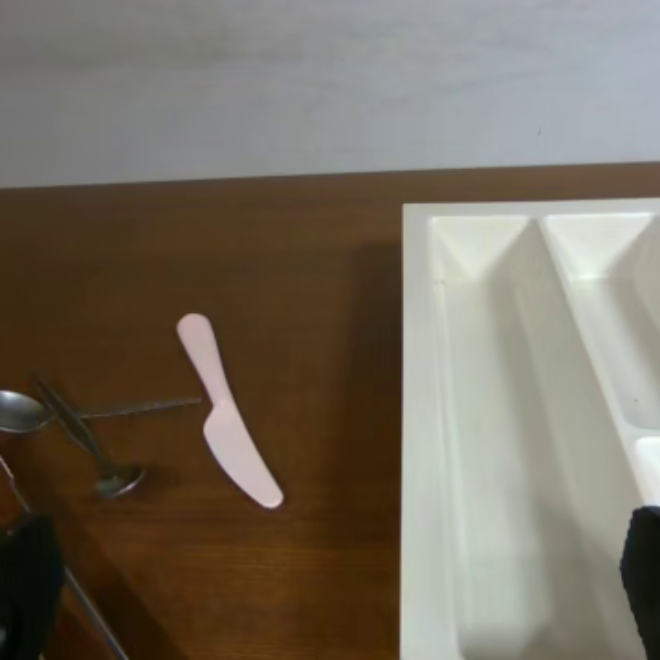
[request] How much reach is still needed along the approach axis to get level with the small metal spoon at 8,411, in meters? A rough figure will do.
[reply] I'd say 0.22 m.
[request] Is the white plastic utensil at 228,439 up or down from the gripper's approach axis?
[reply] Go down.
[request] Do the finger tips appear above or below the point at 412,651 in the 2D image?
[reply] In the 2D image, the finger tips are above the point at 412,651.
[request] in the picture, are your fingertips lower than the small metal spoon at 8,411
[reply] Yes.
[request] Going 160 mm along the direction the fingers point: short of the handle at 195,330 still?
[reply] yes
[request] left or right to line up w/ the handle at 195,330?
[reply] It's left for the handle at 195,330.
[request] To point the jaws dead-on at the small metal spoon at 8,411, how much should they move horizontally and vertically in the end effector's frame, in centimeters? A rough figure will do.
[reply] Shift 20 cm to the left and 12 cm down.
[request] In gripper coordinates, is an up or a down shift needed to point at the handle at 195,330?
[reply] For pointing at the handle at 195,330, the required vertical shift in the tool frame is down.
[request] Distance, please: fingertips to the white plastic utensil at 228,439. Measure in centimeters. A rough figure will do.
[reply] Approximately 24 cm.
